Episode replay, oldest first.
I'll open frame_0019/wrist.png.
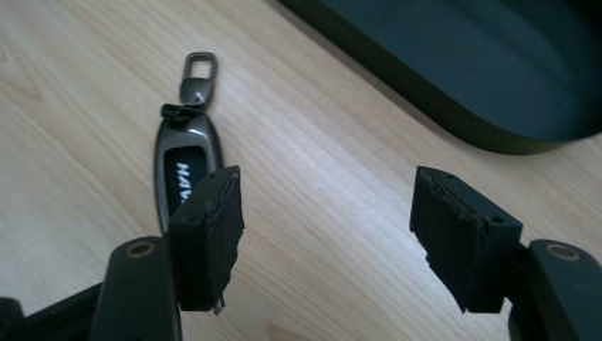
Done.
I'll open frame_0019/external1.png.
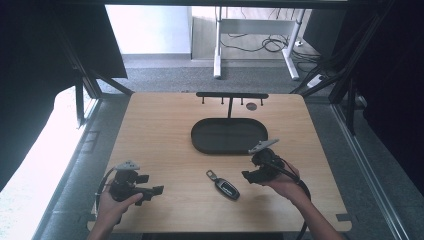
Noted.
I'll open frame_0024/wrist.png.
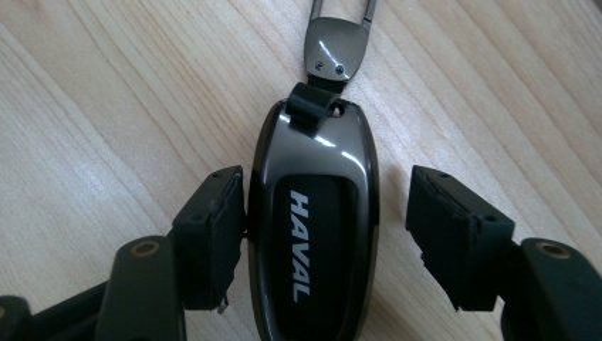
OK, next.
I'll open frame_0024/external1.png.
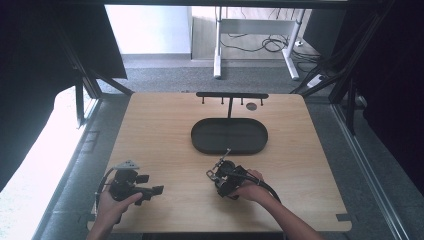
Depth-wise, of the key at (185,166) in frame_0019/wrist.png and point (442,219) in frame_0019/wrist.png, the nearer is point (442,219) in frame_0019/wrist.png.
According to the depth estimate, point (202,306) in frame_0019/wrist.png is 0.068 m from the camera.
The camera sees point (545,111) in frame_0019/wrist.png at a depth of 0.211 m.
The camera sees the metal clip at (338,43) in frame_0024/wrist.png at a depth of 0.101 m.
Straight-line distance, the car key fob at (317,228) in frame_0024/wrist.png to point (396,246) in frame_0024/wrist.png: 0.045 m.
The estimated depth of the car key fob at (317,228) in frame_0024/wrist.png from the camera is 0.081 m.
